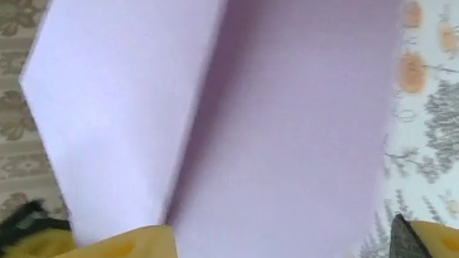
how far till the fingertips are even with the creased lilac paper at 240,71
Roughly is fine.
5 centimeters
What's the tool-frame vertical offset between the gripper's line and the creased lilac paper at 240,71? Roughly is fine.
up by 1 centimeter
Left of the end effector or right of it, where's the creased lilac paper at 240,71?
left
